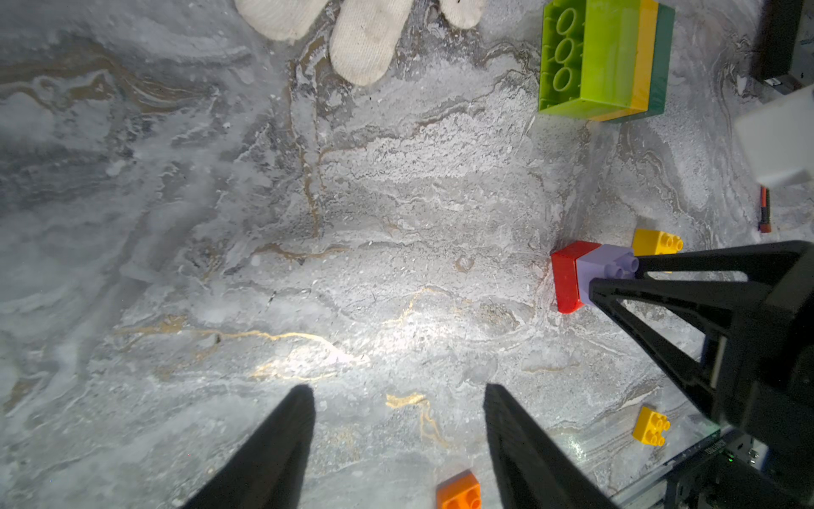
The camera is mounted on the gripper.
### In the gripper frame, what is the left/right and up/down move toward the lime-yellow-green block at (589, 29)? Answer in meters. Use signs: + is right and up.
0.11, 0.12

### Is the red lego brick at (564, 258) inside 0.25 m of the manipulator's finger tips? Yes or no?
yes

### what depth is the lime-yellow-green block at (589, 29) at
Answer in meters.
0.17

